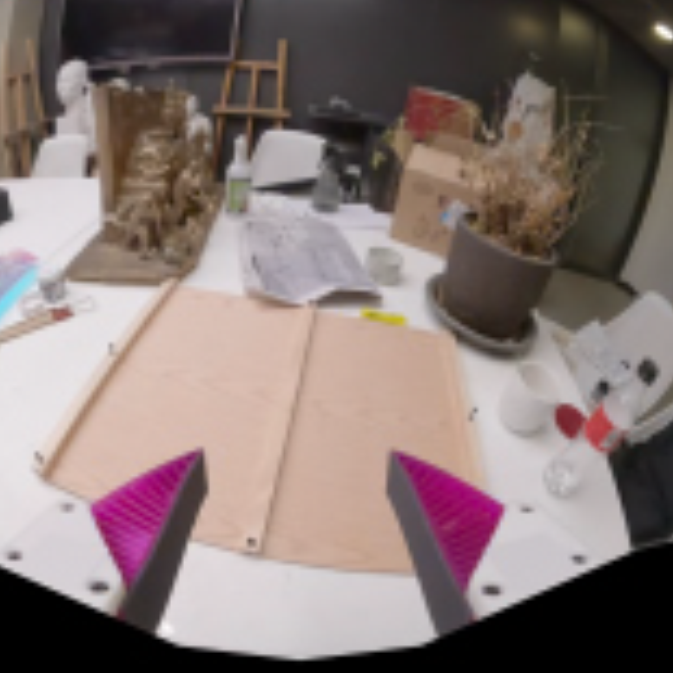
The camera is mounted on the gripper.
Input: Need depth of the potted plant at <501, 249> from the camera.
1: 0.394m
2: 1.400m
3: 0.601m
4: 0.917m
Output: 3: 0.601m
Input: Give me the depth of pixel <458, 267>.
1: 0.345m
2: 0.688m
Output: 2: 0.688m
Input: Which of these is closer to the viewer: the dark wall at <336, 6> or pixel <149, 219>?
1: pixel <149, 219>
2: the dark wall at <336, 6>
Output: 1: pixel <149, 219>
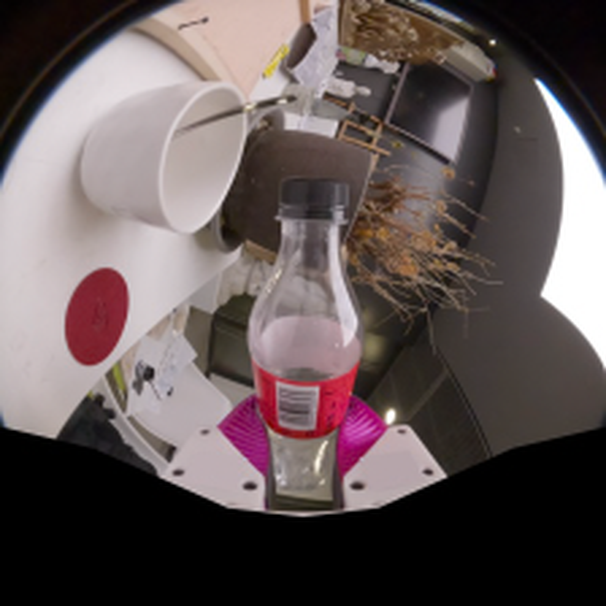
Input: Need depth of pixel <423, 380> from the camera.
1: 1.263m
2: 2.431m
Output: 2: 2.431m
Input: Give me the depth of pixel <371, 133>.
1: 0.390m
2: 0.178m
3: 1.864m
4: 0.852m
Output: 3: 1.864m
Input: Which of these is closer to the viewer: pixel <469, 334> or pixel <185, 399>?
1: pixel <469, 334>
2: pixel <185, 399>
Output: 2: pixel <185, 399>
